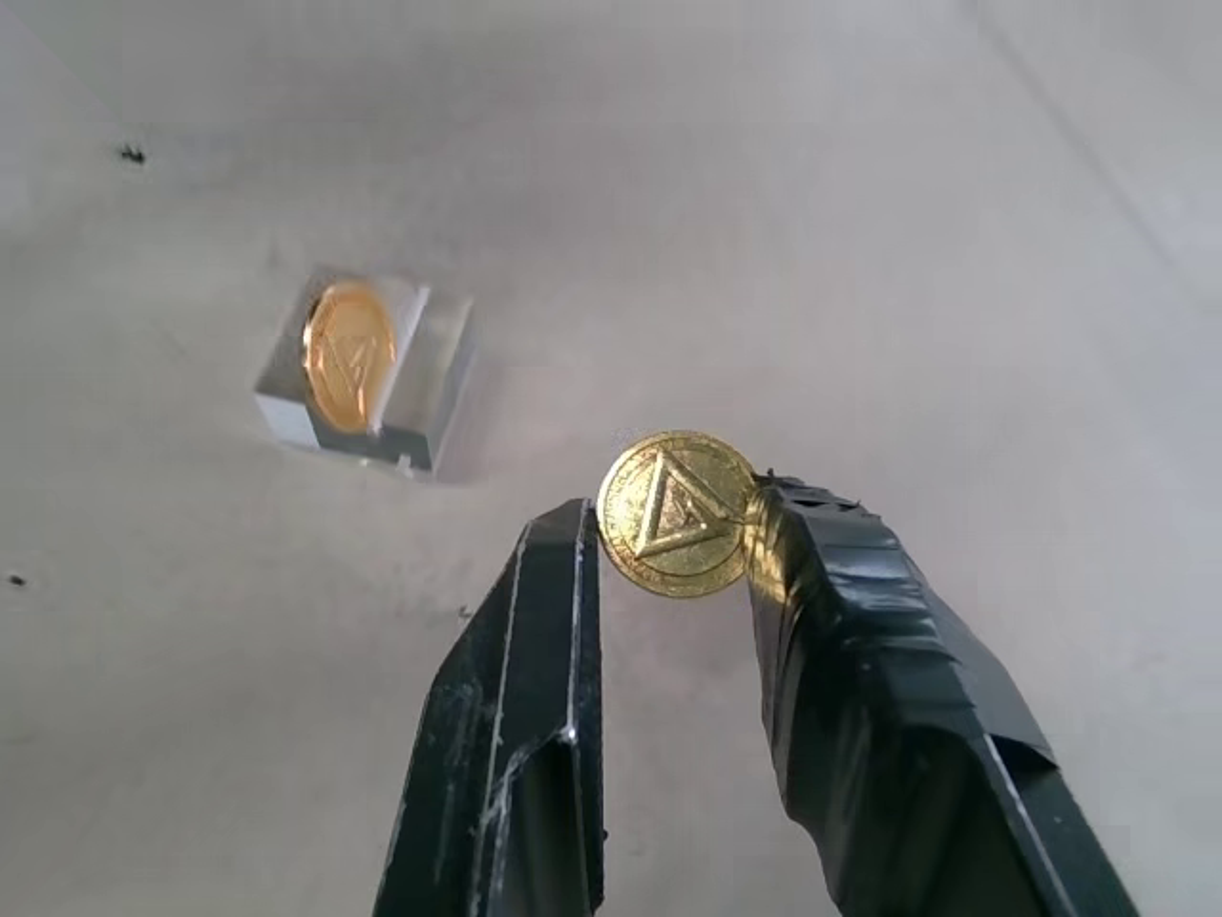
What's the grasp width for the gold coin at (676, 491)?
0.7 in
Tell me the distance from the viewpoint to the gold coin at (676, 491).
3.9 in
